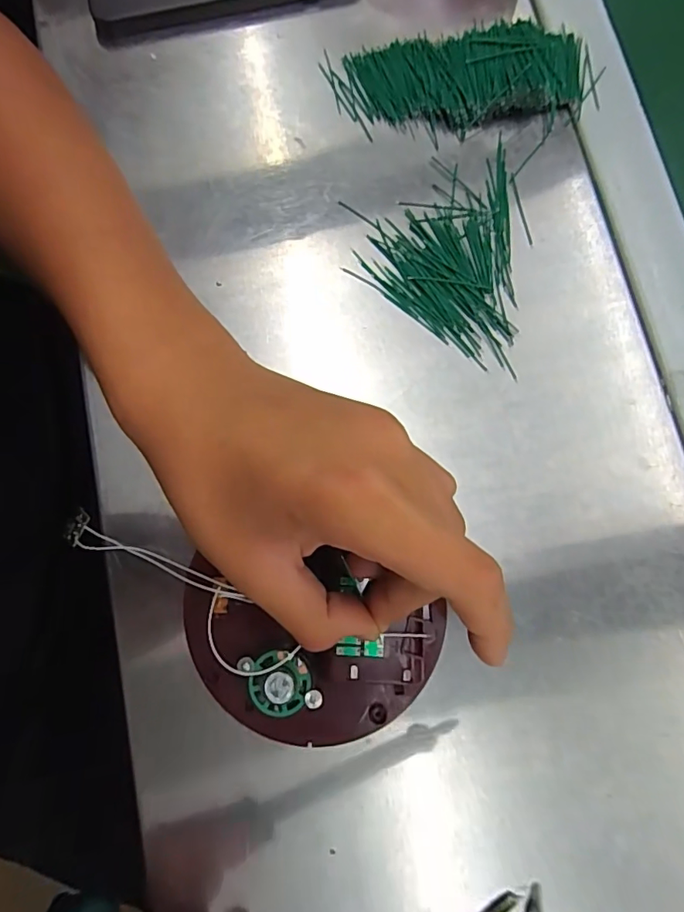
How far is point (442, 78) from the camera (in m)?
0.276
